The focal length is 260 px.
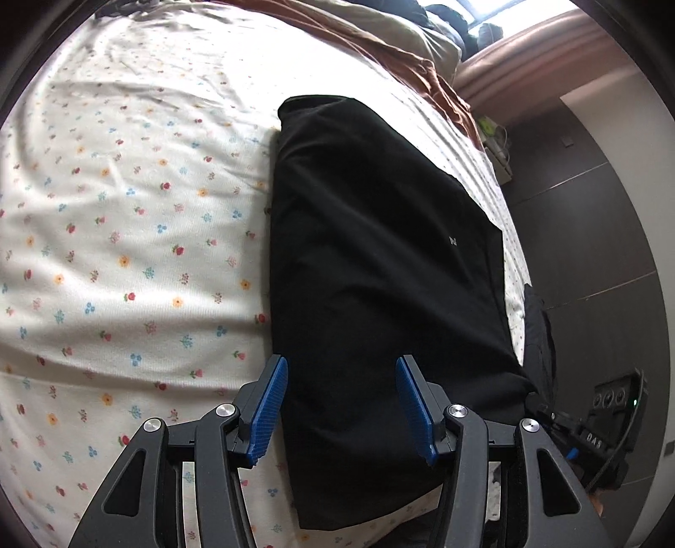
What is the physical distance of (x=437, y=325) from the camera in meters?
0.18

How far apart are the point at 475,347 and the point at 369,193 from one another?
0.15 metres

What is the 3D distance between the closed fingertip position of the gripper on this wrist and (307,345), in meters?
0.03

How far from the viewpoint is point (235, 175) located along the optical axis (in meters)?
0.19

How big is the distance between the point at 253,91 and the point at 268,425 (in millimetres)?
333

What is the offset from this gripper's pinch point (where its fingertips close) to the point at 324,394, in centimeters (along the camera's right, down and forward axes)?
(-0.8, 2.3, 0.8)

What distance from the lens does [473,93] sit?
3.367 ft

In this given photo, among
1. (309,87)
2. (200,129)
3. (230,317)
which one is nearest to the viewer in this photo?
(230,317)

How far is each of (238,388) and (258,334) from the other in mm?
39

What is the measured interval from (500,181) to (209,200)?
175.7 centimetres

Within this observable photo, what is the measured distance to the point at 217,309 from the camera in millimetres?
151

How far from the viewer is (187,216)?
0.508 ft

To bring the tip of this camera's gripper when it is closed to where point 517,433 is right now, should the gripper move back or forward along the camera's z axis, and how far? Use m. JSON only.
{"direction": "back", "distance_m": 0.071}

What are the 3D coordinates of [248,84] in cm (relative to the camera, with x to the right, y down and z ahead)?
(-11.1, -25.6, 22.6)

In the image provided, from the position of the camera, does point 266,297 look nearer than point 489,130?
Yes

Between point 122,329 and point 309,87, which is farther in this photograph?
point 309,87

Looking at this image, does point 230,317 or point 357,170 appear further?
point 357,170

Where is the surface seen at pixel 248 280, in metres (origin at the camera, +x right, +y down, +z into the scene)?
(-0.062, -0.009, 0.171)

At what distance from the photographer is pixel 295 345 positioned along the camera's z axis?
14.9 cm

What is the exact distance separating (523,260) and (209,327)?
80.7cm

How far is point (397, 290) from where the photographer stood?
0.555 feet

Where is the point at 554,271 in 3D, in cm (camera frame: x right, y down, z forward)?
(122.0, -11.8, 109.0)

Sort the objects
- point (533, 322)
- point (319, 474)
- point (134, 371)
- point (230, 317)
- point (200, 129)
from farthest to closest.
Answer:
point (533, 322)
point (200, 129)
point (230, 317)
point (319, 474)
point (134, 371)

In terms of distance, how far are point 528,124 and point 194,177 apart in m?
2.10

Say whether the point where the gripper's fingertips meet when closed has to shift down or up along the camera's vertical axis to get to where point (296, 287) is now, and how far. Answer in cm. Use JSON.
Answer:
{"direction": "up", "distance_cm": 3.8}

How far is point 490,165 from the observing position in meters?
0.71

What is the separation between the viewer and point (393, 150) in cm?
19.6
